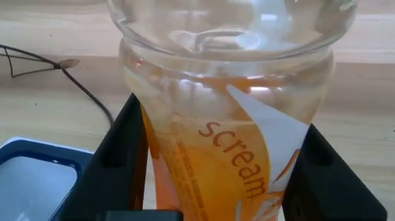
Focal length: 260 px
How far is the scanner at (8, 185) from me, looking through this camera in millimetres?
Answer:
160
How far is the surface at (355, 109) from me, looking through this camera in millimetres?
Answer:
303
How far is the surface at (65, 121) from me, looking through this camera in millimetres?
Answer:
327
How far is the surface at (352, 28) from me, looking through this camera in millimetres?
Answer:
366
